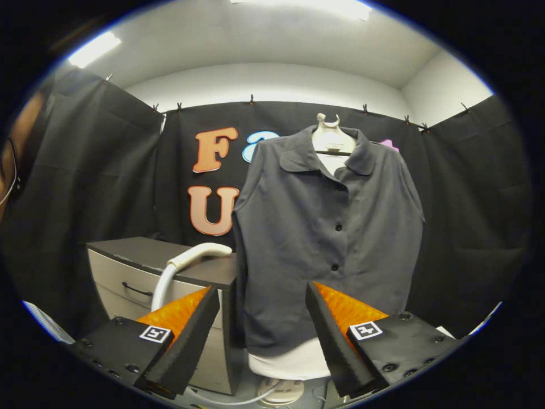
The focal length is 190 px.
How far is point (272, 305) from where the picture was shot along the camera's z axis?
0.36 meters

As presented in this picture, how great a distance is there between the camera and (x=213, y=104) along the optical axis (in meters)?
1.16

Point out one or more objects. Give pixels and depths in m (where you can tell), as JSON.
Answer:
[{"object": "white hose", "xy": [160, 289], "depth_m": 0.328}, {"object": "white hanger form", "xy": [329, 139]}, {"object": "dark grey button-up shirt", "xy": [329, 238], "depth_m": 0.378}]

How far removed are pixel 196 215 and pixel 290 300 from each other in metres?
0.90

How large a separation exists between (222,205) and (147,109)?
0.97m

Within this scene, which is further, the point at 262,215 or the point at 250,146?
the point at 250,146

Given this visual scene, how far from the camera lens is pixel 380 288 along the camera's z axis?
33.2cm

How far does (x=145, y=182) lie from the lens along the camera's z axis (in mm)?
986

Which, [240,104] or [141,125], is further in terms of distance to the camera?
[240,104]

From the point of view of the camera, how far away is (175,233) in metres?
1.11

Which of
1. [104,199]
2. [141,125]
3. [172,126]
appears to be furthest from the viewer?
[172,126]

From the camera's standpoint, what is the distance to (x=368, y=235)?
371mm

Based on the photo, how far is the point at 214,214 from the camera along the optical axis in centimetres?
106.6

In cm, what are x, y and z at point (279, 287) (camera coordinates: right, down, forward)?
(1.6, 20.5, 36.5)

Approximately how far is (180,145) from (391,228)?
129.7 cm

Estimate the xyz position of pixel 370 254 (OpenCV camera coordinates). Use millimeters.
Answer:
(220, 123, 358)

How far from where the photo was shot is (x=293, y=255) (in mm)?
379

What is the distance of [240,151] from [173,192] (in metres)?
0.54
